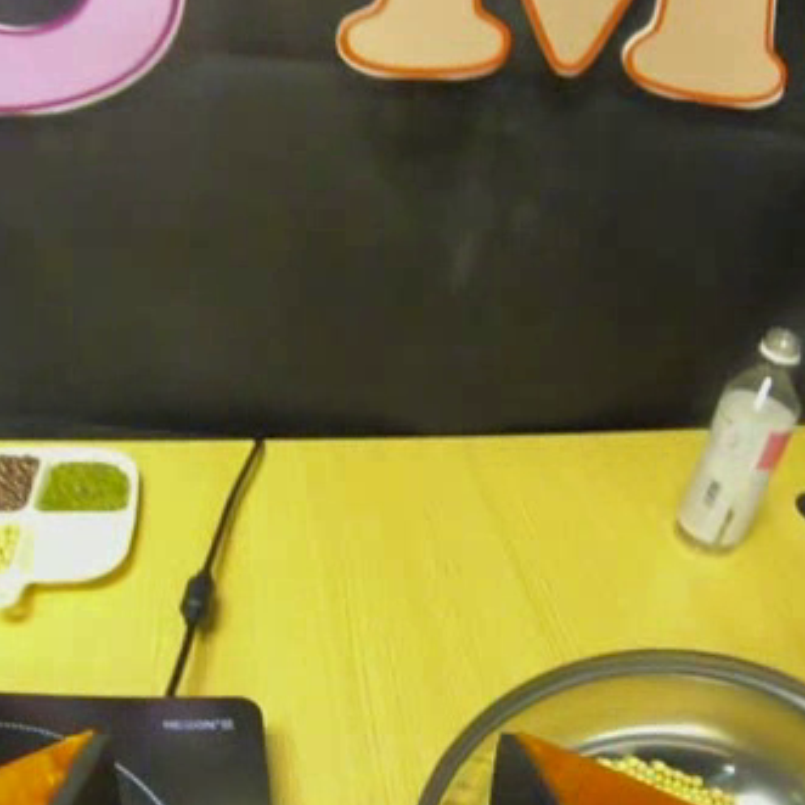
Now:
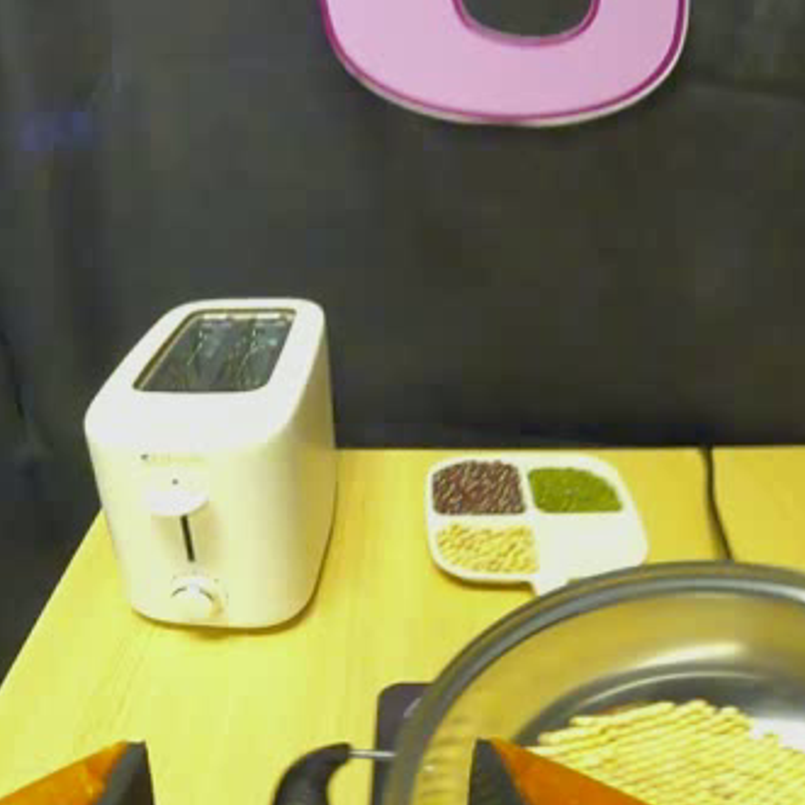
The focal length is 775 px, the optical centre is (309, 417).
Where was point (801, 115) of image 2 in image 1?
[339, 81]
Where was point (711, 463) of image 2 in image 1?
[257, 457]
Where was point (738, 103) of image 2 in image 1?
[255, 71]
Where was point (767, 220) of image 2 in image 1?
[299, 196]
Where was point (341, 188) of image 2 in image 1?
out of view
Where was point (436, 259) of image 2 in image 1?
out of view
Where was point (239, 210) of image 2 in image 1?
out of view
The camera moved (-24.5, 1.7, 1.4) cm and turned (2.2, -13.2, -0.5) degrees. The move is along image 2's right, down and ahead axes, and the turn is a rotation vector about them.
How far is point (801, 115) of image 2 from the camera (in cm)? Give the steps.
In image 1: (339, 81)
Lens distortion: too large to triangulate
Depth by eye ≈ 46.7 cm
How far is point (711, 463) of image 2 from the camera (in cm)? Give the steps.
In image 1: (257, 457)
Lens distortion: too large to triangulate
Depth by eye ≈ 61.7 cm
